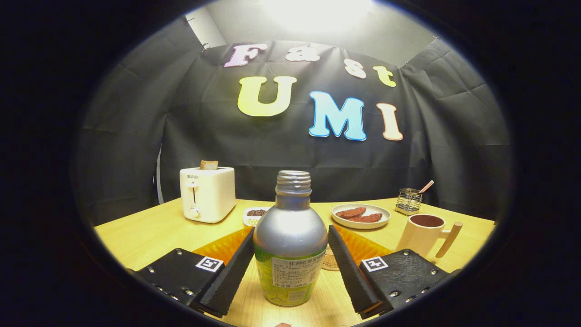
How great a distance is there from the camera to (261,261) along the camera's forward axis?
0.10 m

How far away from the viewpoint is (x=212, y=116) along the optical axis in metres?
0.61

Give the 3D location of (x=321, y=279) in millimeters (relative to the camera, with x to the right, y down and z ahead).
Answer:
(37, 174, 146)

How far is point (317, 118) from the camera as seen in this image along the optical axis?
68.0 cm

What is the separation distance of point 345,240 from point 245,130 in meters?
0.65

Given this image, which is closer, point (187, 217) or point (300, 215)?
point (300, 215)

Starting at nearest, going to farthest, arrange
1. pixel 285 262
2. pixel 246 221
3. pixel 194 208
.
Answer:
pixel 285 262
pixel 194 208
pixel 246 221

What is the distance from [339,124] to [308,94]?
0.24 meters

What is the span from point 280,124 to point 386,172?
648mm

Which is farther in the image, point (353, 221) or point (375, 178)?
point (375, 178)

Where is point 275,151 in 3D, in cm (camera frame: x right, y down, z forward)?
(-8.4, -9.2, 65.3)

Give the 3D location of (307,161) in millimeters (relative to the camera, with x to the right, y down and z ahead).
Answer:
(58, -41, 670)

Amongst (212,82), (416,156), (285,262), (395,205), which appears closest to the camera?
(285,262)

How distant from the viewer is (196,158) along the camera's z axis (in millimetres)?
601

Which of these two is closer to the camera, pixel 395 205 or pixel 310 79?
pixel 395 205

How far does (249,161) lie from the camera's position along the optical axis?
638 mm

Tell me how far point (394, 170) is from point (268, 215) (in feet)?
2.90

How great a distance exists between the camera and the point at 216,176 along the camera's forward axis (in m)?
0.34

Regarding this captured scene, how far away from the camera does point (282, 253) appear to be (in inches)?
3.44

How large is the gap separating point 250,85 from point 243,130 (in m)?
0.30

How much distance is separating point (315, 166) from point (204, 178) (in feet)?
1.58

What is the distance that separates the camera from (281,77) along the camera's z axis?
0.67 metres

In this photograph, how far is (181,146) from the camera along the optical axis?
1.921 feet
